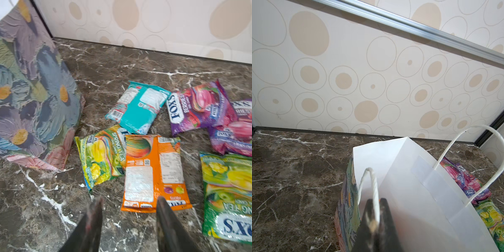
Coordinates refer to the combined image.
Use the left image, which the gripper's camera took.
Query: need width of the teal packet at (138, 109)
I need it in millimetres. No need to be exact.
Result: Best guess: 112 mm.
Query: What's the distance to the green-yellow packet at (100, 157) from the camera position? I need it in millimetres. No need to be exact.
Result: Maybe 314 mm.
